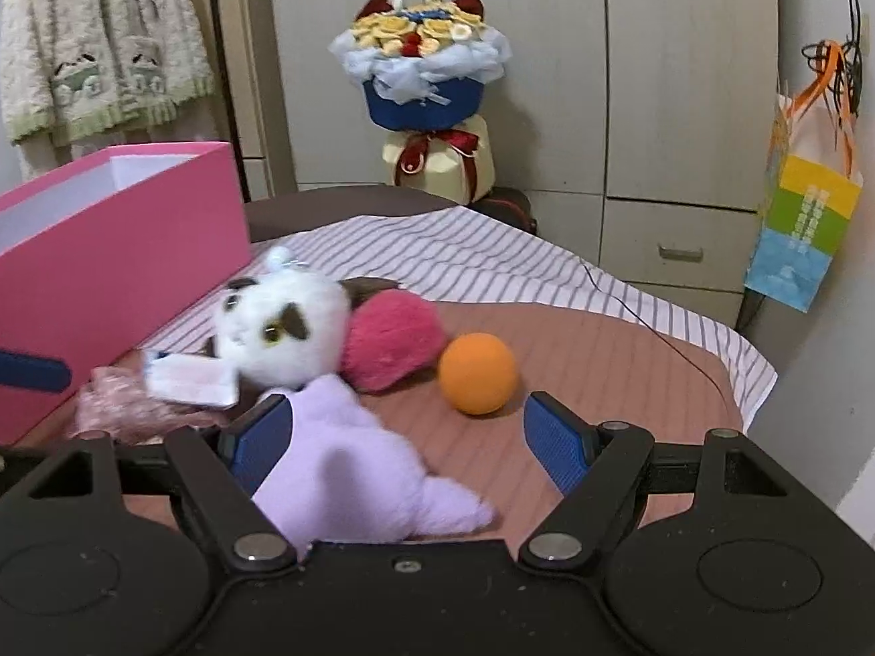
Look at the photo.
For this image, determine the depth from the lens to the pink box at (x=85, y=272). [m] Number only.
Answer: 0.27
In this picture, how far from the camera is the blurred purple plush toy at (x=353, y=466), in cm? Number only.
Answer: 18
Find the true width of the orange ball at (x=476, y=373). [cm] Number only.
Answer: 4
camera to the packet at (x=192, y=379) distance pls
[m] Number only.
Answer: 0.21
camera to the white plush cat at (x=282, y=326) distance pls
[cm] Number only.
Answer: 23
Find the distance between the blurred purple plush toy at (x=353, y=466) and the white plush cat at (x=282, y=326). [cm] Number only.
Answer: 8
